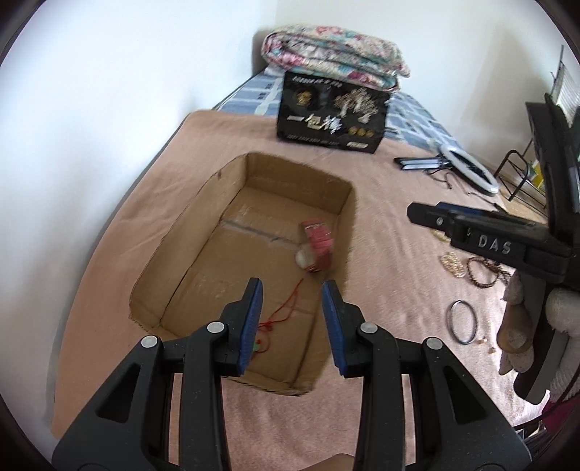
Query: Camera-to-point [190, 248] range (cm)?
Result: approx. 23.8 centimetres
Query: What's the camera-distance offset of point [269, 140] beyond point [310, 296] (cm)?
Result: approx. 20.8 centimetres
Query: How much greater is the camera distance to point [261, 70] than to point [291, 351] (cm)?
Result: approx. 85.8 centimetres
